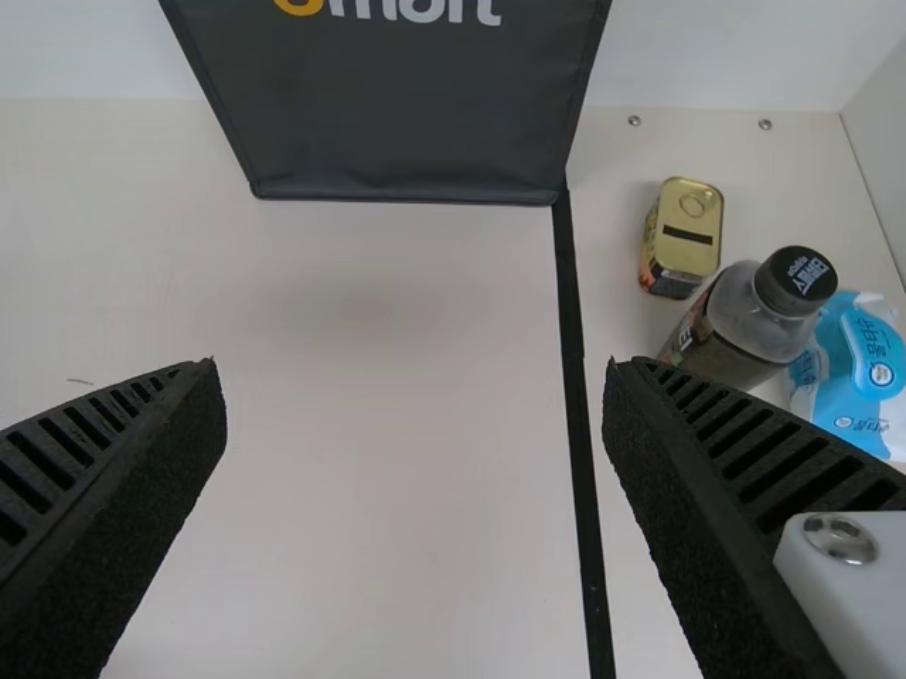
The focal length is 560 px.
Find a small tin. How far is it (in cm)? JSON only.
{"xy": [684, 222], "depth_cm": 47.5}
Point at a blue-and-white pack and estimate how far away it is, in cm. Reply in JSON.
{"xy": [847, 378], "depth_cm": 40.6}
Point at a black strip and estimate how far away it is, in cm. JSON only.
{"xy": [583, 477], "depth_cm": 43.1}
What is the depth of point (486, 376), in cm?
46.4
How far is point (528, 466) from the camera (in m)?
0.434
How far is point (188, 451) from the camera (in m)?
0.098
